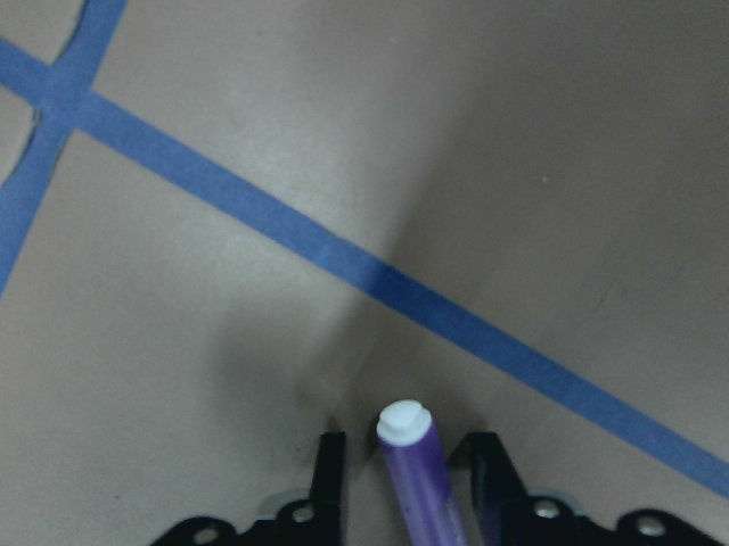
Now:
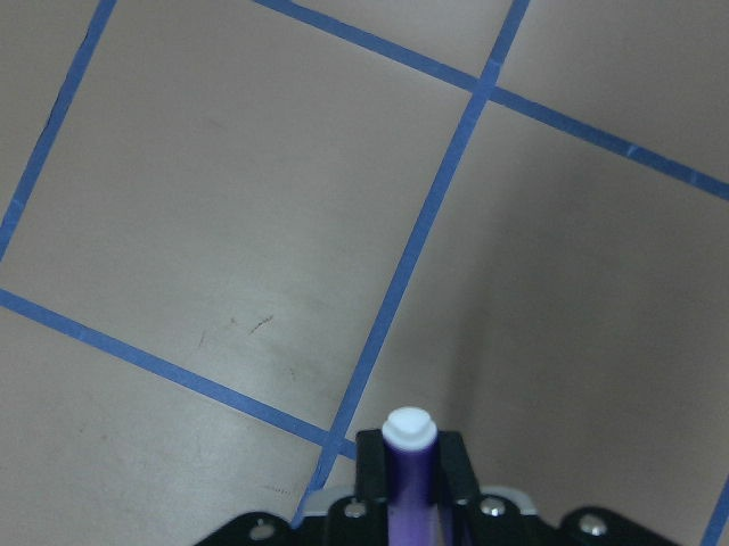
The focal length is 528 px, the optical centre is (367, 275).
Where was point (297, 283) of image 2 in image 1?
out of view
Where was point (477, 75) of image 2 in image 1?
out of view
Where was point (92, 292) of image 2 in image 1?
[361, 152]
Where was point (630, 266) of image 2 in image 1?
out of view
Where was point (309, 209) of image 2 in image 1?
out of view
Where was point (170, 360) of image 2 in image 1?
[519, 333]
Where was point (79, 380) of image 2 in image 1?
[305, 351]
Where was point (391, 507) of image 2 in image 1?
on the gripper
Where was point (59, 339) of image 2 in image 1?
[267, 256]
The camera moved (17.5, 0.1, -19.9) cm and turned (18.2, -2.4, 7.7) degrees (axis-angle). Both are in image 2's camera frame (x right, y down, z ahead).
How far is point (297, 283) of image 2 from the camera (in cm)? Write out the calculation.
In image 1: out of view, so can't triangulate
Estimated depth ≈ 33.0 cm
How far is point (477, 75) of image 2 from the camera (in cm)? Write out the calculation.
In image 1: out of view, so can't triangulate
Estimated depth ≈ 33.2 cm
